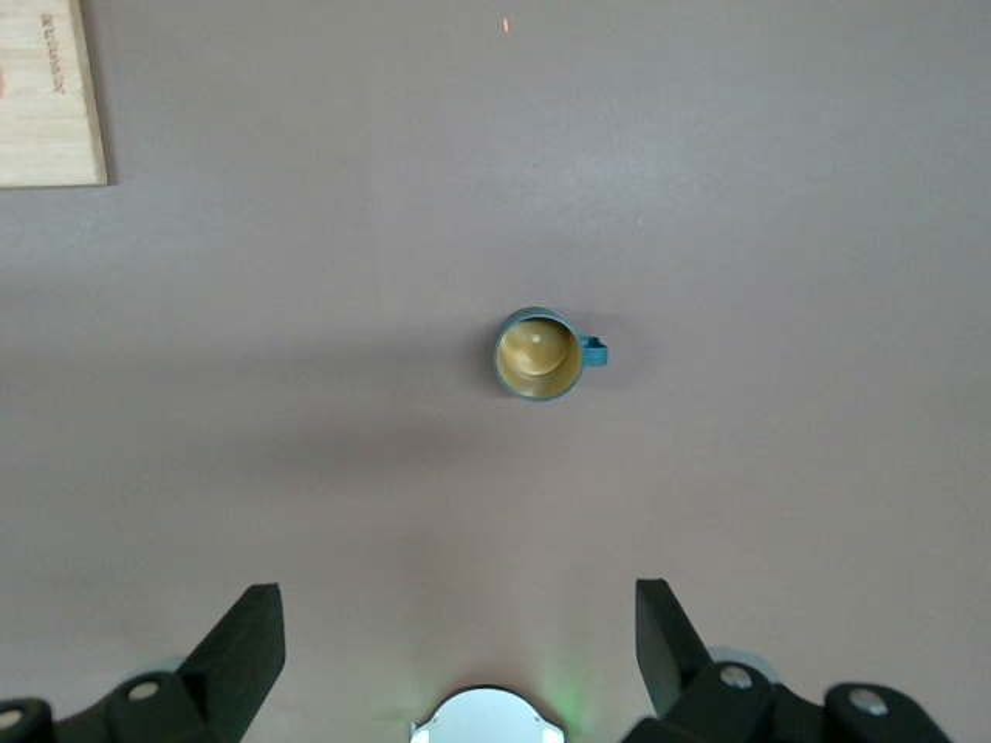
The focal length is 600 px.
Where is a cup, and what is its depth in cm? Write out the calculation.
Position in the image: (542, 359)
Edges: (522, 396), (567, 323)
Span in pixels = √((567 - 522)² + (396 - 323)²) = 86 px
Real span ≈ 9.1 cm
Depth = focal length · real span / span in pixels = 600 · 9.1 / 86 = 63.5 cm
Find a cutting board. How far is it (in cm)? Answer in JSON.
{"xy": [50, 124], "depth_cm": 60.2}
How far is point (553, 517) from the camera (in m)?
0.684
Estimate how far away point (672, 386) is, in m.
0.646
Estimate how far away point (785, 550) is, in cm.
68.1
